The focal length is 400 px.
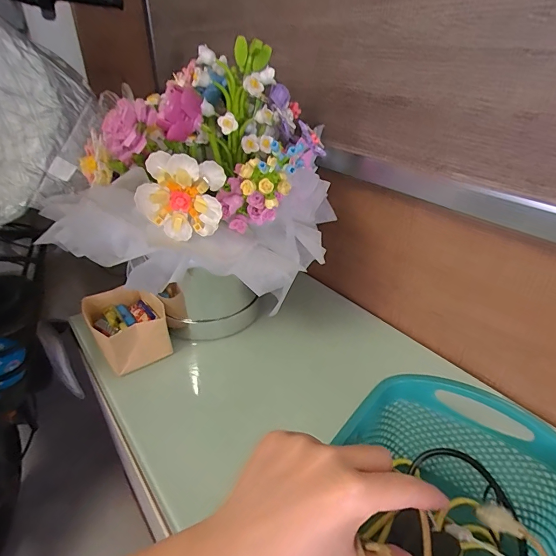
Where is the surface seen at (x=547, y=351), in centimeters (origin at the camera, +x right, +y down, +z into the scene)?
(30.0, 8.1, 44.2)

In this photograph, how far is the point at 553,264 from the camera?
1.362 feet

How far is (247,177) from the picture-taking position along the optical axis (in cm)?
40.2

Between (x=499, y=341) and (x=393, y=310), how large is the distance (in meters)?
0.160

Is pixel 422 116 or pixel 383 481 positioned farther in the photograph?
pixel 422 116

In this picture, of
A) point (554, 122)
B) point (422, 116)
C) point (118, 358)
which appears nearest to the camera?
point (554, 122)

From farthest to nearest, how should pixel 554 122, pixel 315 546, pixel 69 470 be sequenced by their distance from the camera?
pixel 69 470 → pixel 554 122 → pixel 315 546

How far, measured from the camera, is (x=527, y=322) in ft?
1.478

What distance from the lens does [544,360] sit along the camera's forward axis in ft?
1.470

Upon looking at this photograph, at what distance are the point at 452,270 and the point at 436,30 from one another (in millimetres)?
271

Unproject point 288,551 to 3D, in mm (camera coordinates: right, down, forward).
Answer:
(5, 136, 197)

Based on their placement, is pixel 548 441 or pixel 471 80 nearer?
pixel 548 441

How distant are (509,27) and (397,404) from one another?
35.9 cm

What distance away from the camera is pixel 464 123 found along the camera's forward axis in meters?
0.414

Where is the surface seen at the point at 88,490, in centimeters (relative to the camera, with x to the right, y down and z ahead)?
(-46.0, 51.6, 96.3)

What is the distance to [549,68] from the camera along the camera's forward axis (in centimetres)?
34.2

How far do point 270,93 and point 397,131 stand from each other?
0.564 ft

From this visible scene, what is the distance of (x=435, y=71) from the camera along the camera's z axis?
0.423m

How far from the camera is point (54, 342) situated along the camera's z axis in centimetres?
72.0

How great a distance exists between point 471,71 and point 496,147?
79 mm

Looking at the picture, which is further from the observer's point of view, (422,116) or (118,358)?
(118,358)

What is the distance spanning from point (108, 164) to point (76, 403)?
2.454 ft

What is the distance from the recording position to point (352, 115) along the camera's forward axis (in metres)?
0.527
